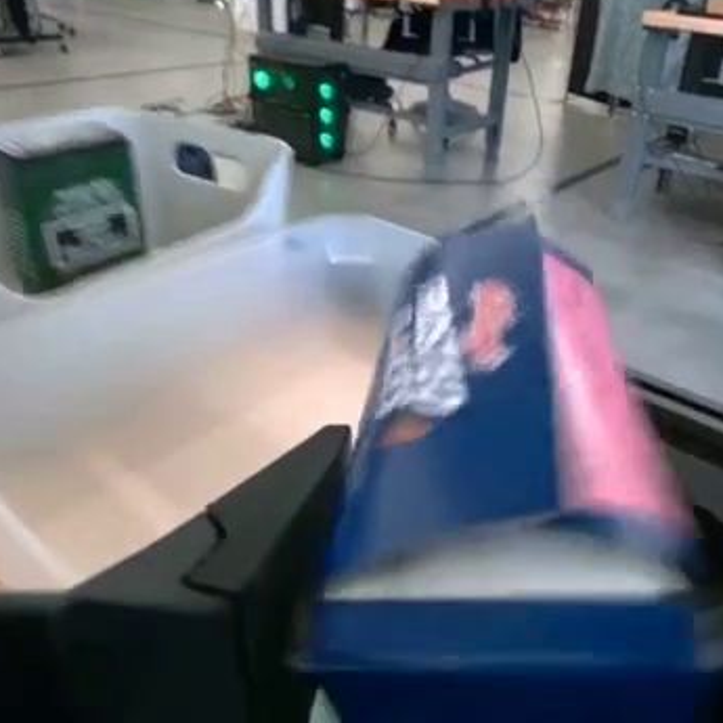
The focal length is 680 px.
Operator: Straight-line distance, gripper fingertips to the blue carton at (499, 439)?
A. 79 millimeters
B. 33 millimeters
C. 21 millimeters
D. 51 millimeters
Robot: B
